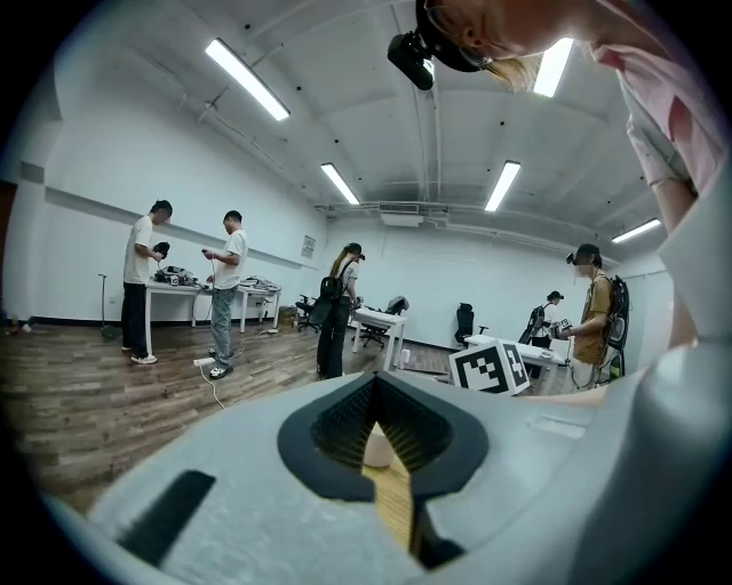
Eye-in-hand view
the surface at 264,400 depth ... 0.07 m
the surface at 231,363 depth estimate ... 1.49 m
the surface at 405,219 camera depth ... 3.54 m
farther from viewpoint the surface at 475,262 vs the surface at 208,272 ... the surface at 475,262
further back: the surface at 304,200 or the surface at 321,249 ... the surface at 321,249
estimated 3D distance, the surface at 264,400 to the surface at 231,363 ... 2.16 m
